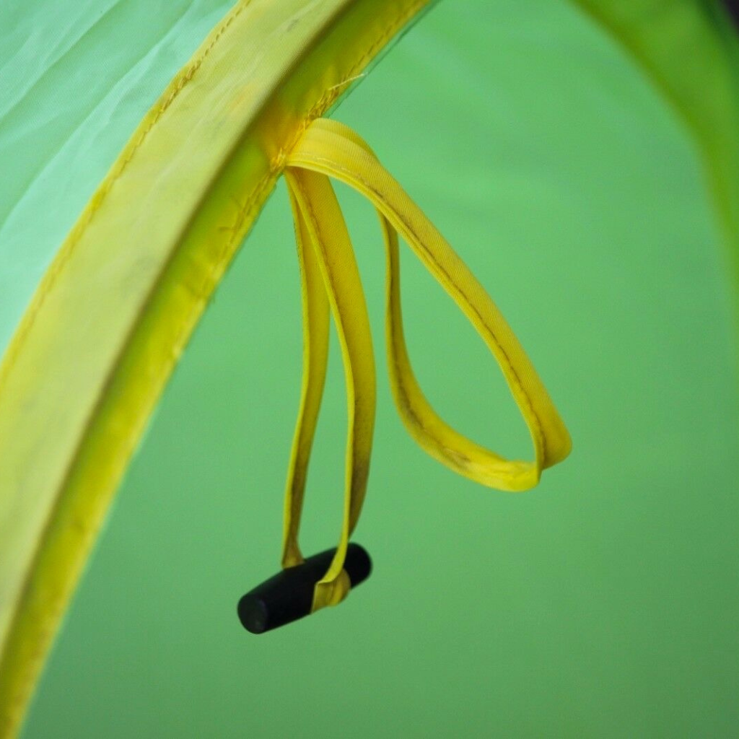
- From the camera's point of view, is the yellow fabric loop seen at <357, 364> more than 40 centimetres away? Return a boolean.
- False
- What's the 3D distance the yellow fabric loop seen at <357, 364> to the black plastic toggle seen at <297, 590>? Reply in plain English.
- About 5.0 centimetres apart.
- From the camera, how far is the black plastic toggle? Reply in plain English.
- It's 27.3 centimetres away.
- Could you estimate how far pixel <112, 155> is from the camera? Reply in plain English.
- That's 23.6 centimetres.
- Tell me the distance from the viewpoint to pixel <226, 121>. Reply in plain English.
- Estimated at 23.3 centimetres.
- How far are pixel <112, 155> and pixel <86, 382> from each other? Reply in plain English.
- Somewhere around 4.5 centimetres.
